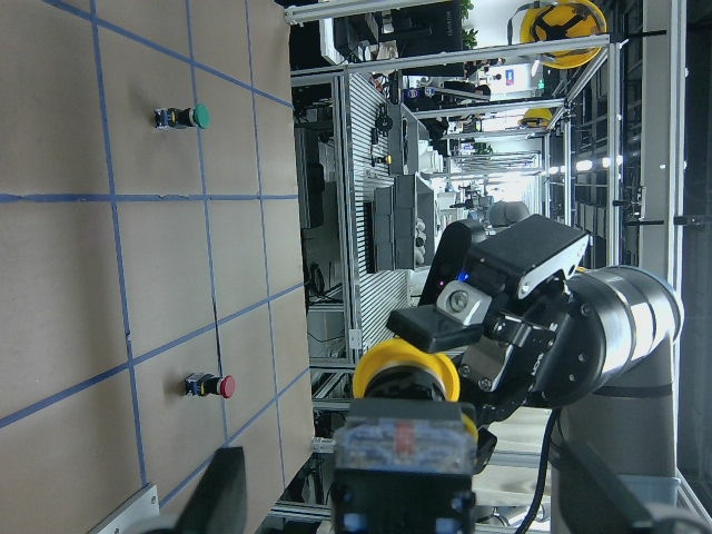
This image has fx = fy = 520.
**Range to pixel (130,372)?**
Roughly 76.0 centimetres.

**What distance separates pixel (194,474) from the camera?**
Roughly 91.4 centimetres.

**From where the camera sits, does pixel (11,172) lie nearer than pixel (290,320)? Reply YES or NO.**
YES.

**How far would I have to move to get from pixel (193,33) to pixel (290,320) in a straight line?**
Roughly 71.3 centimetres.

**Give me the depth of pixel (193,33).**
Roughly 92.6 centimetres.

